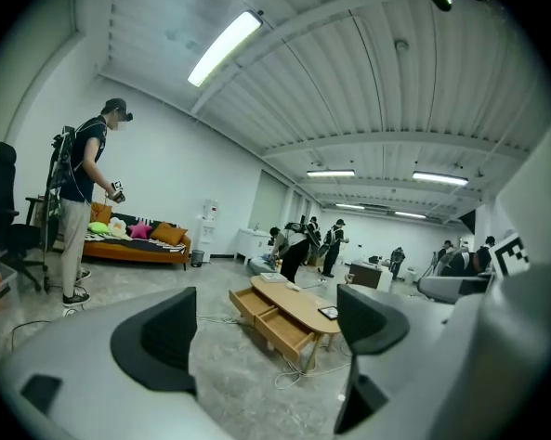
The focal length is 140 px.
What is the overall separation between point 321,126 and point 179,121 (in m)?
2.615

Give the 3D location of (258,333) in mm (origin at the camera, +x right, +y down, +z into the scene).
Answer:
(-148, 1077, 1100)

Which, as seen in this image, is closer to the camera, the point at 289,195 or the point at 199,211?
the point at 199,211

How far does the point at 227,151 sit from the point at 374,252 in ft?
20.427

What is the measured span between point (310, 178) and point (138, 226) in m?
4.715

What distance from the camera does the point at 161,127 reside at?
1.753m

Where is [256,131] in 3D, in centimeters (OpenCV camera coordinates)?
(-38.1, -188.9, 266.6)

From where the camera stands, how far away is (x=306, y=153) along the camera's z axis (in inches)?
124.11

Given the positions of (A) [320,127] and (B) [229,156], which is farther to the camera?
(B) [229,156]

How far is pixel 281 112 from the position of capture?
1.922 metres

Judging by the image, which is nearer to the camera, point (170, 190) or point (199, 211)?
point (170, 190)

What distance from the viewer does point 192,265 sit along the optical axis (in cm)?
218.3

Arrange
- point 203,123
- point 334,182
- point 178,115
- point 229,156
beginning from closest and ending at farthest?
point 178,115, point 203,123, point 229,156, point 334,182

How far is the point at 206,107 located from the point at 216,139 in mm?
713

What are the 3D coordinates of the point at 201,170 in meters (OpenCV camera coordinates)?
(-1.472, -0.996, 2.491)

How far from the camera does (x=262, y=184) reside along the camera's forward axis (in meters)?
4.040

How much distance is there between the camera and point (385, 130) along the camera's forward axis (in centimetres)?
168.9

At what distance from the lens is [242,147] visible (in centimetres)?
318.4

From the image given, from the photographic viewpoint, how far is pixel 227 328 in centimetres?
106.4

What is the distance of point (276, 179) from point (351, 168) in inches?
90.78

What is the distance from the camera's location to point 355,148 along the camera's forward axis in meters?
2.460

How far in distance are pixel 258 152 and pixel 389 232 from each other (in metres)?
5.603

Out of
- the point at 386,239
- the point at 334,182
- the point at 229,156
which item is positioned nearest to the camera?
the point at 229,156
